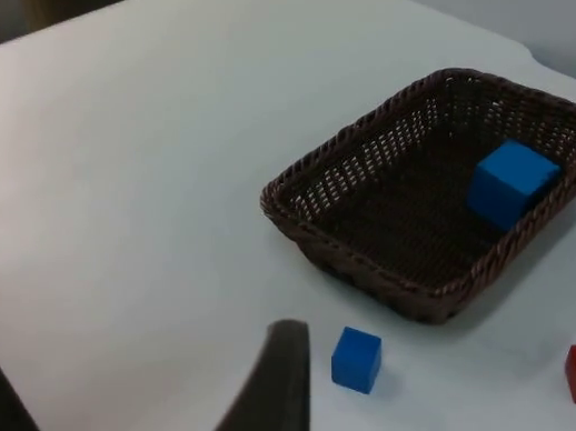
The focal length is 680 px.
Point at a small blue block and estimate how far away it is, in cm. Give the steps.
Position in the image: (356, 360)
Edge pixels: (347, 388), (365, 332)
Size in the image = √((365 − 347)² + (388 − 332)²) = 59 px
Physical size ≈ 4.1 cm
Depth = focal length × physical size / size in the image = 680 × 4.1 / 59 = 47.3 cm
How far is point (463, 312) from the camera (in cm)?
52.9
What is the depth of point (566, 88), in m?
0.777
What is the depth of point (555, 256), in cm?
57.3
